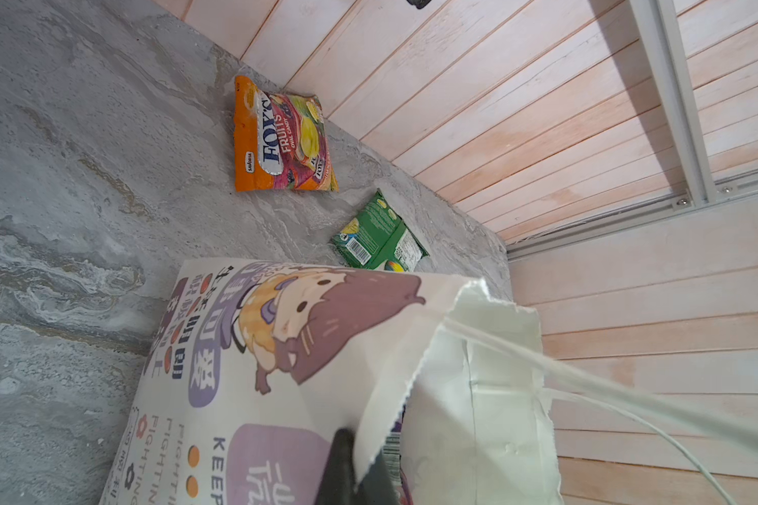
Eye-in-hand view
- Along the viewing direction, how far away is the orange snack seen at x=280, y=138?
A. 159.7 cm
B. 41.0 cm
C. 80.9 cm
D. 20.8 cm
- B. 41.0 cm
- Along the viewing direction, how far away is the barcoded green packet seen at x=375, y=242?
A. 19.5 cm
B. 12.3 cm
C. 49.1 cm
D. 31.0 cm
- C. 49.1 cm
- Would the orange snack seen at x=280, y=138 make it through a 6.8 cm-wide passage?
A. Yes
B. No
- B. No
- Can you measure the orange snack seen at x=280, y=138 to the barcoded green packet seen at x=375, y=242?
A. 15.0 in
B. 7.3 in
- B. 7.3 in
